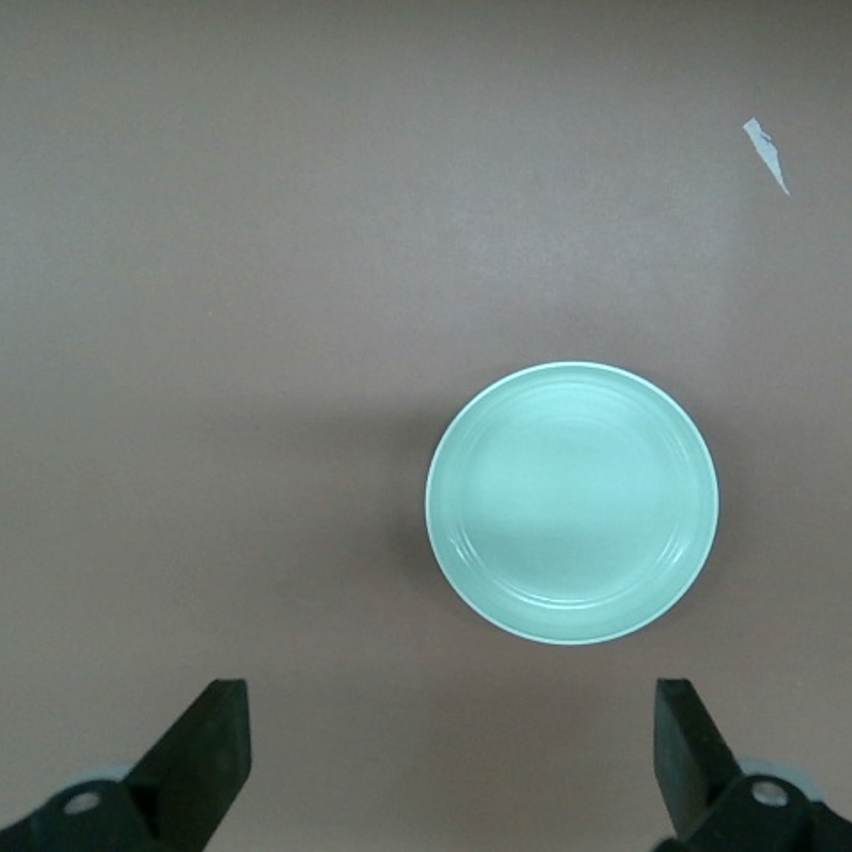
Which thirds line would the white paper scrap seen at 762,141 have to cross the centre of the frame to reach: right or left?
left
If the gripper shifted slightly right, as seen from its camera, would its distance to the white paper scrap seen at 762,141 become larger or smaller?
smaller
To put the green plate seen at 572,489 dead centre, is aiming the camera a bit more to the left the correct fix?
no
